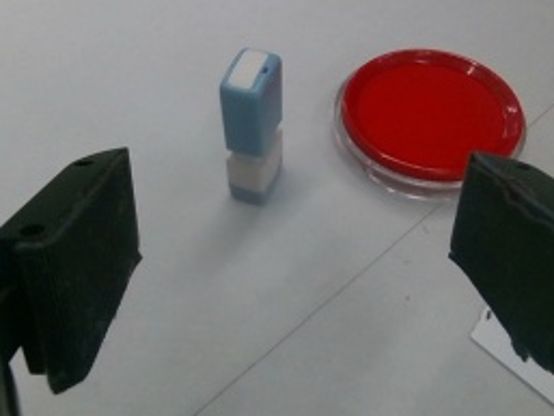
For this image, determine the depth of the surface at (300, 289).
Approx. 0.172 m
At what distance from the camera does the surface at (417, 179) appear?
Approx. 0.184 m
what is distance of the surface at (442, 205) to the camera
Approx. 0.192 m
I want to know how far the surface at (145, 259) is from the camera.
Approx. 0.179 m
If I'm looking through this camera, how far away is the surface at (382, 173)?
Approx. 0.188 m
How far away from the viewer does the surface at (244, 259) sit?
Approx. 0.179 m
